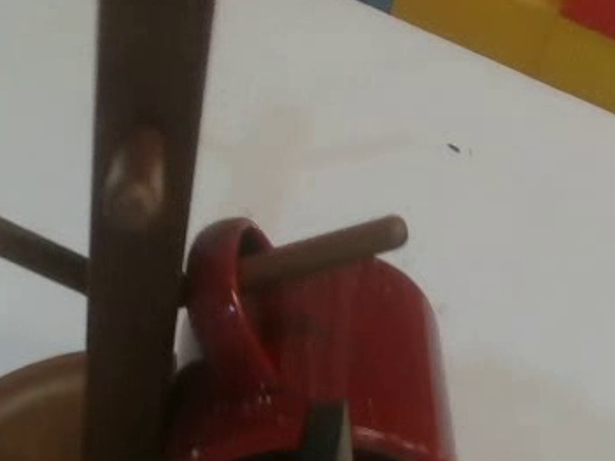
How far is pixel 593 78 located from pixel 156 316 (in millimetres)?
701

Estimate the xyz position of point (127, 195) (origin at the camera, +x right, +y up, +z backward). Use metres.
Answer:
(-0.033, 0.006, -0.199)

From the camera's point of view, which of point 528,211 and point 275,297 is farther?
point 528,211

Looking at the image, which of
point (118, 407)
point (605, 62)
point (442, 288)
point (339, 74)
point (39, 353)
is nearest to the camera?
point (118, 407)

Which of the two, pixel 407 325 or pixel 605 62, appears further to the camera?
pixel 605 62

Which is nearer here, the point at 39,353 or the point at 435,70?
the point at 39,353

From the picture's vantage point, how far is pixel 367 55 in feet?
2.068

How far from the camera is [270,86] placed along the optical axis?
23.35 inches

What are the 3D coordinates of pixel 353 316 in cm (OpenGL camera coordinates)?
(1.4, -2.6, -31.6)

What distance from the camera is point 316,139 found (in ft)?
1.857

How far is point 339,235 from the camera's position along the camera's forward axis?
281mm

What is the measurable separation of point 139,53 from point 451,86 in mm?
426

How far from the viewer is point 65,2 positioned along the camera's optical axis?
61.7 centimetres

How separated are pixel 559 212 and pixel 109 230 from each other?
1.132 ft

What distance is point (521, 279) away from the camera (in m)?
0.512

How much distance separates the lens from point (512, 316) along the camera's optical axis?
0.494 meters

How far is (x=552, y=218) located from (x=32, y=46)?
291 mm

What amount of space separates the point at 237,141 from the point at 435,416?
28.6 cm

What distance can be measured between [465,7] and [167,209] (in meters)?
0.714

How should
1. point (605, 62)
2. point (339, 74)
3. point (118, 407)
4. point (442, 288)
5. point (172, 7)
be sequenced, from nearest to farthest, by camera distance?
point (172, 7) < point (118, 407) < point (442, 288) < point (339, 74) < point (605, 62)

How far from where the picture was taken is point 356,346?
0.997ft

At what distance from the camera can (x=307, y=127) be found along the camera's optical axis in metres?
0.573

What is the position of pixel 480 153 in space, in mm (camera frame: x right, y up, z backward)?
(96, 43, -580)
